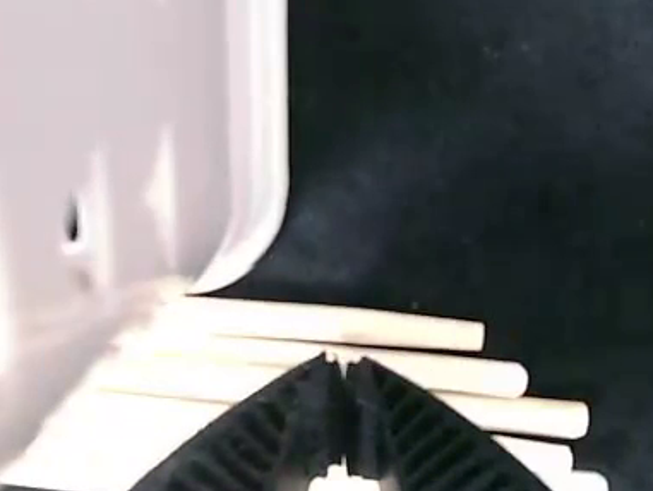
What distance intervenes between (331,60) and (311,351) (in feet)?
0.151

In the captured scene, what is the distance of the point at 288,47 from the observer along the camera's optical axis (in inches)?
4.70

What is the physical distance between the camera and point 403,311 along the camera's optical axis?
0.127m

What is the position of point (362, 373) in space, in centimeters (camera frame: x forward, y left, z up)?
(12.0, -0.6, -2.0)

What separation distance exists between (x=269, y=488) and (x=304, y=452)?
13 millimetres

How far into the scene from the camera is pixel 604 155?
0.114 metres

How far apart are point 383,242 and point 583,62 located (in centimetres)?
4.1

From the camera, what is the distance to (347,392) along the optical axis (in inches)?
4.91

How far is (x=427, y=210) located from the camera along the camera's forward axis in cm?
12.2

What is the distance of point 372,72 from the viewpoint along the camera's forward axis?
0.118 metres

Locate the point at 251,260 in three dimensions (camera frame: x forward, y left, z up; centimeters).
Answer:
(12.8, 1.2, -0.2)

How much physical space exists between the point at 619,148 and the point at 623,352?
0.109 ft

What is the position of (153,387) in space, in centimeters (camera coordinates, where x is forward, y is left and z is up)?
(13.4, 2.9, -2.4)

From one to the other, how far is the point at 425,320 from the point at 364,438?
0.022m

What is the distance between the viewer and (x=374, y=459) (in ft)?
0.368

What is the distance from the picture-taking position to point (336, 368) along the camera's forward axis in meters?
0.126

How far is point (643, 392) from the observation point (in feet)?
0.406

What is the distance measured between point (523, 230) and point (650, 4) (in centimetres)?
3.7
